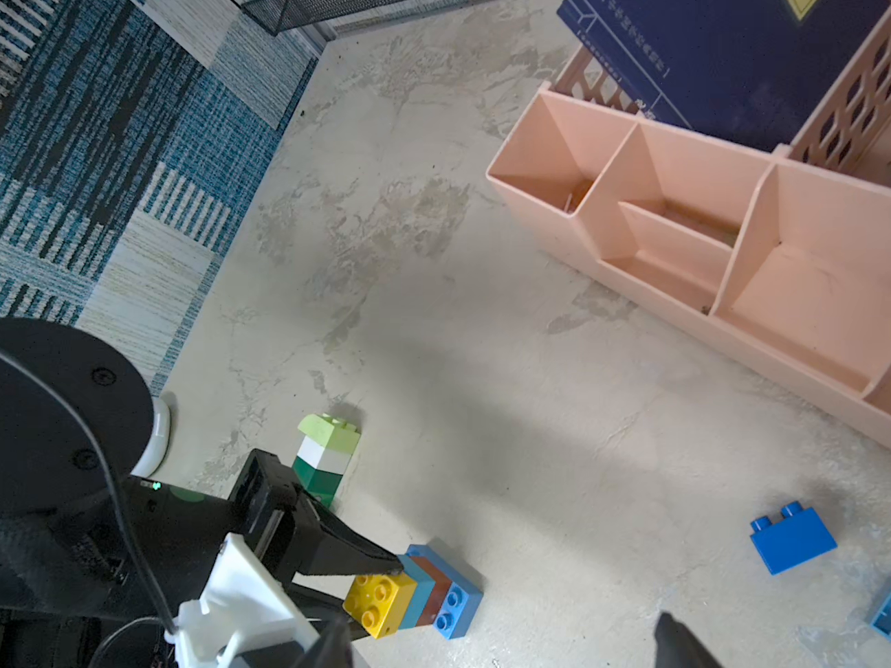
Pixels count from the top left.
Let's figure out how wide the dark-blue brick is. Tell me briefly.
Best guess: 3.3cm.

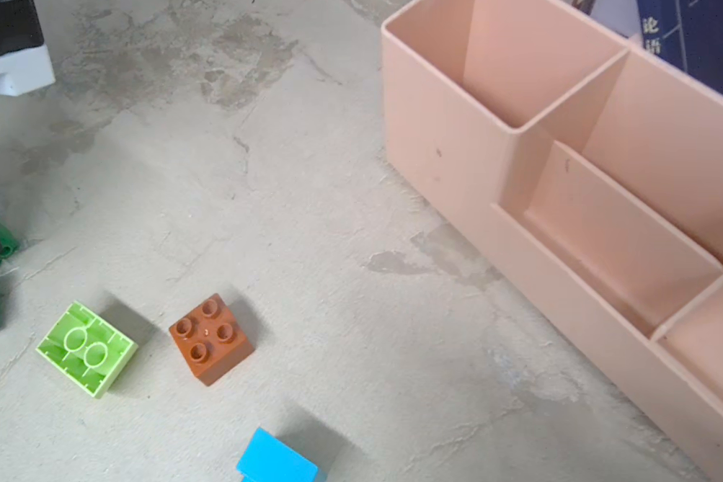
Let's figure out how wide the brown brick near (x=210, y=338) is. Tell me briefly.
Best guess: 3.2cm.

